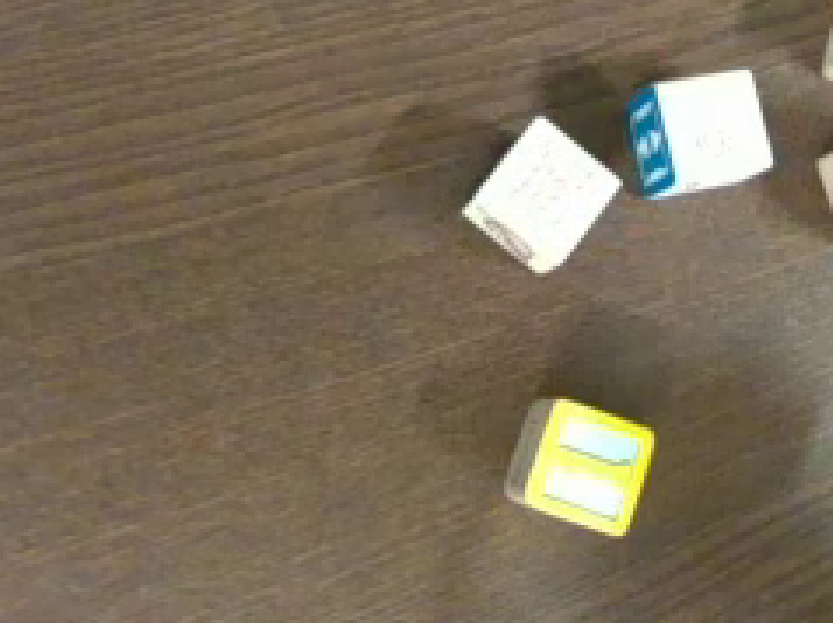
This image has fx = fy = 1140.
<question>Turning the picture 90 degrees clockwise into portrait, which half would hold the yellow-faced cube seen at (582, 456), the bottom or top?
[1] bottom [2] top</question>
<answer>1</answer>
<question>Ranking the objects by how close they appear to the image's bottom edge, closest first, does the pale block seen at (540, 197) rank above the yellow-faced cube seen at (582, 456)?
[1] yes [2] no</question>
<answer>2</answer>
